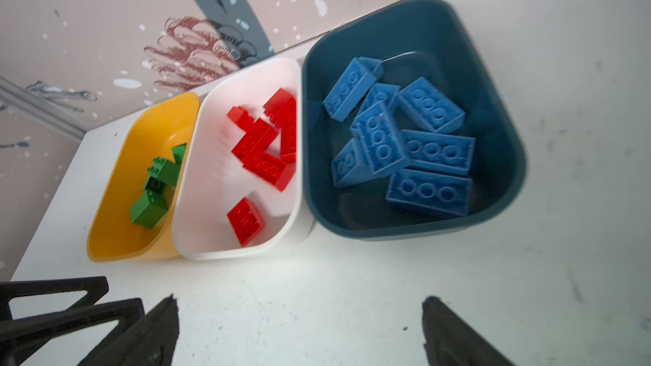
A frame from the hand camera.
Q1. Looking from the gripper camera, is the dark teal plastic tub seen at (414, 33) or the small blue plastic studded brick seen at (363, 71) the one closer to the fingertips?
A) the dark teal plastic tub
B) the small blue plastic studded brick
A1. B)

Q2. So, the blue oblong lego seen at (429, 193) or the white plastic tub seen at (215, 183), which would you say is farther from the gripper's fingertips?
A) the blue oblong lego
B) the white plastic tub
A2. B)

